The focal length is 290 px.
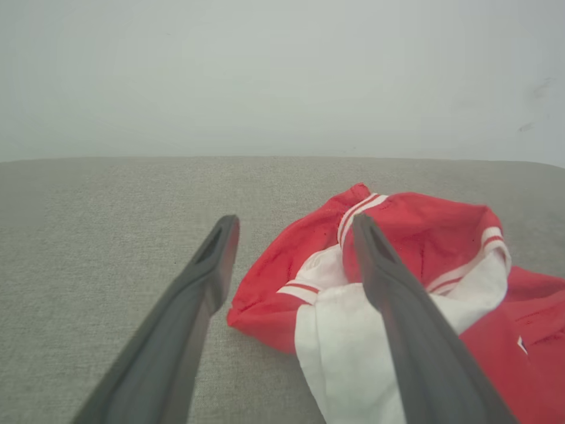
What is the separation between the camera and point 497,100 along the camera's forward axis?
619 millimetres

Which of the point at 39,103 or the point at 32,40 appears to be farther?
the point at 39,103

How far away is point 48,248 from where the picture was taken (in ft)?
0.901

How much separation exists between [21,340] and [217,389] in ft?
0.465

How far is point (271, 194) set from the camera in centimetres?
35.9

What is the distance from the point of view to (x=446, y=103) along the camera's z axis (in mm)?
611

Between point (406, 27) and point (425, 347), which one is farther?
point (406, 27)

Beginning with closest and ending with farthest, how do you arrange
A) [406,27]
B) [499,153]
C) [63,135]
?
[406,27] < [63,135] < [499,153]

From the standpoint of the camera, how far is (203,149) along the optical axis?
0.615m

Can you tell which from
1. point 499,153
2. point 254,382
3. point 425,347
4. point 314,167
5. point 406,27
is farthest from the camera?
point 499,153

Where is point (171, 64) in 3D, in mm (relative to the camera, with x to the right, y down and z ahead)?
(-198, -263, 517)

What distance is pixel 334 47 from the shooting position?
1.721 ft

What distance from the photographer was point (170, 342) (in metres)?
0.064

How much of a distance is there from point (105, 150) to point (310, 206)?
1.576 ft

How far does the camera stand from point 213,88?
1.796 feet

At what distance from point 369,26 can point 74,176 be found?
53.7cm

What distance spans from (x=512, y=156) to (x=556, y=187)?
34.7cm

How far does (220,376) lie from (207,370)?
10 millimetres

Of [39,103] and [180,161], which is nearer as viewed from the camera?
[180,161]

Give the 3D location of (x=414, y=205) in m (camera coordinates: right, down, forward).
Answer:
(0.085, -0.004, 0.180)

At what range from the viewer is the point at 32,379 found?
188 millimetres

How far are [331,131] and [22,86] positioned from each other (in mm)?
578

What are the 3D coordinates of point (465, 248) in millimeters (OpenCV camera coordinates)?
(110, 22, 166)
